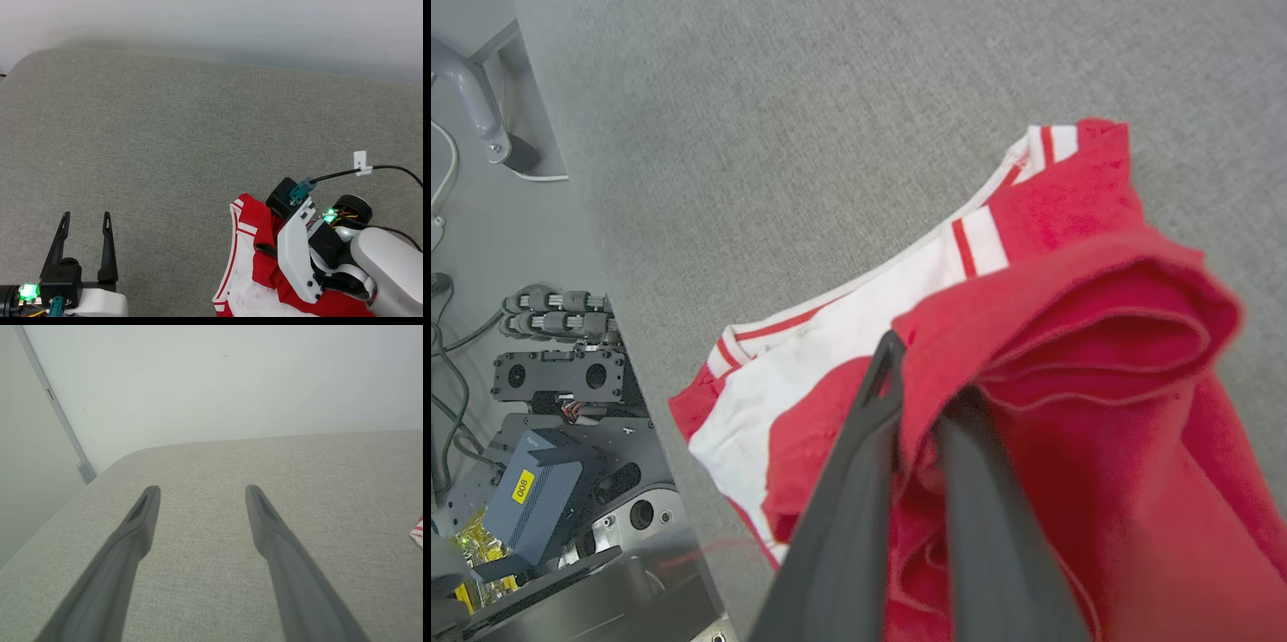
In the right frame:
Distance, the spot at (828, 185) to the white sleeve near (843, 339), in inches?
Around 2.6 inches.
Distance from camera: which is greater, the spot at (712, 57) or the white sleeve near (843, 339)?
Farther: the spot at (712, 57)
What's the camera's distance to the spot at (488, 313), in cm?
Depth: 81.7 centimeters.
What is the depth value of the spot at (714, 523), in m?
Depth: 0.198 meters.
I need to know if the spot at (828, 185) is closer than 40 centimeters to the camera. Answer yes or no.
Yes.
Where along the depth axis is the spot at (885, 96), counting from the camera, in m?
About 0.174 meters from the camera.
